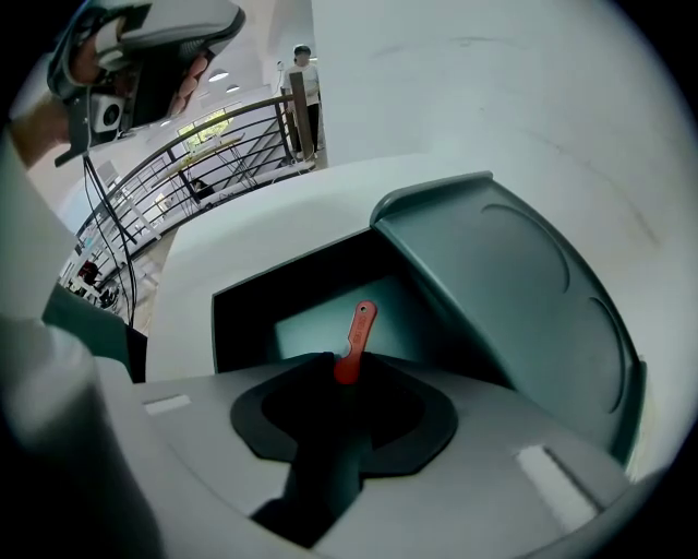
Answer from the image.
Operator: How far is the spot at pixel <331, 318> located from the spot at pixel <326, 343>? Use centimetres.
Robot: about 2.0 centimetres
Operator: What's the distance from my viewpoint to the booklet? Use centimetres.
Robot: booklet not visible
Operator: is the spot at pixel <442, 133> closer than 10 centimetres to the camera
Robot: nope
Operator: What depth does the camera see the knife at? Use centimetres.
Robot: about 12.1 centimetres
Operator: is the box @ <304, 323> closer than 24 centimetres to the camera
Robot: yep
